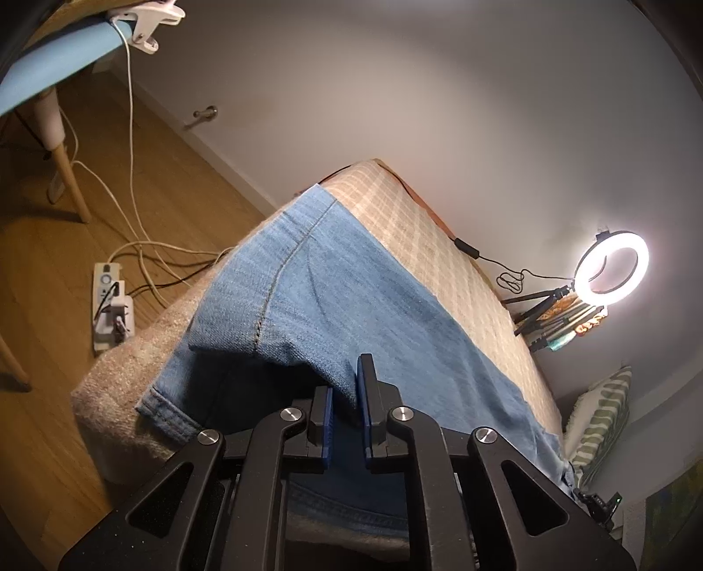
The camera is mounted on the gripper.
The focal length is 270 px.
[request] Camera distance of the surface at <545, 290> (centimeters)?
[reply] 59.4 centimetres
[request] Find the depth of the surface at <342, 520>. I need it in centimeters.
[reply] 9.9 centimetres
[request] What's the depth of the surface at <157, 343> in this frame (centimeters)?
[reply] 10.5 centimetres
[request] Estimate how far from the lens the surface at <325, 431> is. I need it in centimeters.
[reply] 7.4 centimetres
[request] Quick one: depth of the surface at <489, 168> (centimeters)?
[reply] 48.2 centimetres
